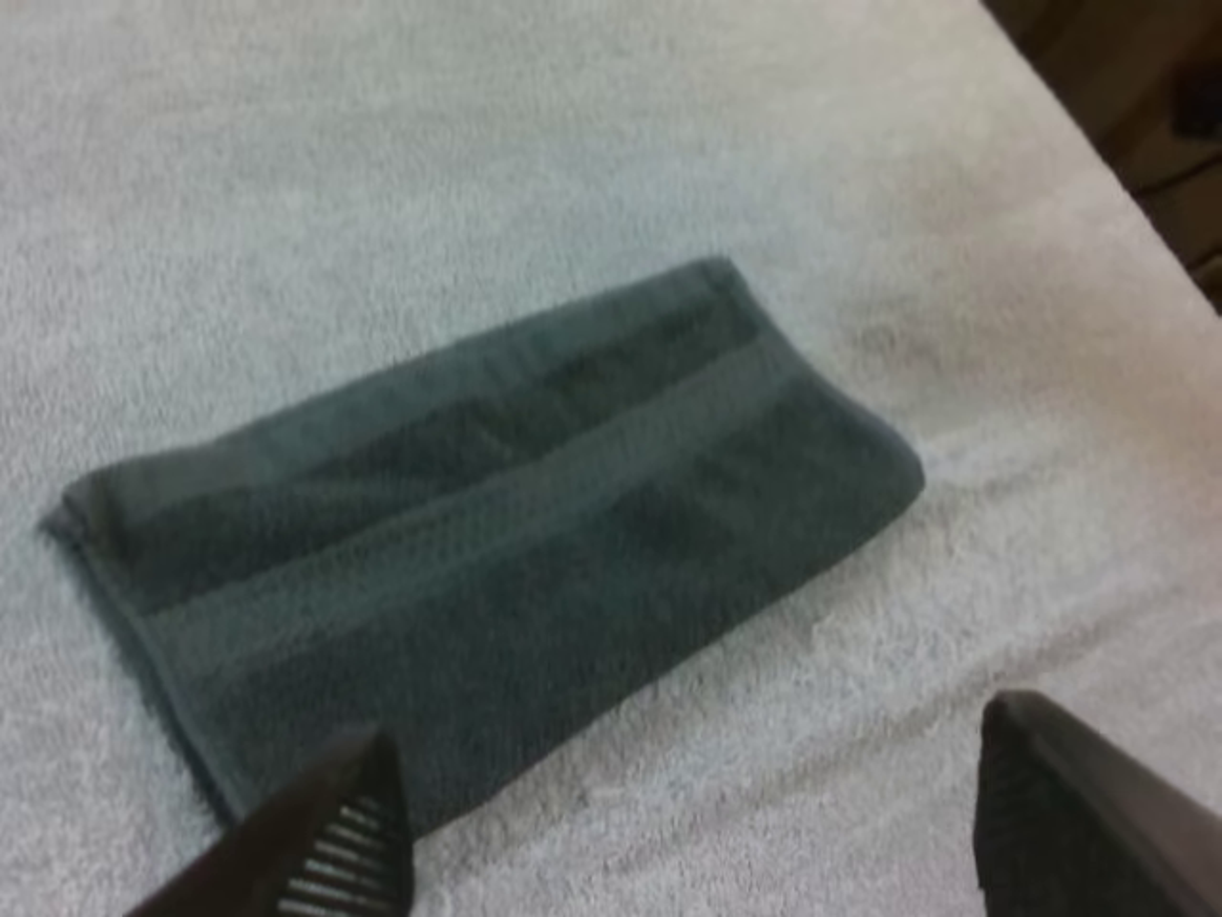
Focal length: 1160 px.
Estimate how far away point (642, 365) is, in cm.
44.2
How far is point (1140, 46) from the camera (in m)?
1.128
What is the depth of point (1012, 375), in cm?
53.0
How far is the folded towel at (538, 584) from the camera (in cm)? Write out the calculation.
True size ≈ 13.6 cm
Endpoints: (406, 364), (612, 708)
Apparent size = √((612 − 406)² + (708 − 364)²) = 401 px
Distance from the camera = focal length × true size / apparent size = 1160 × 13.6 / 401 = 39.3 cm
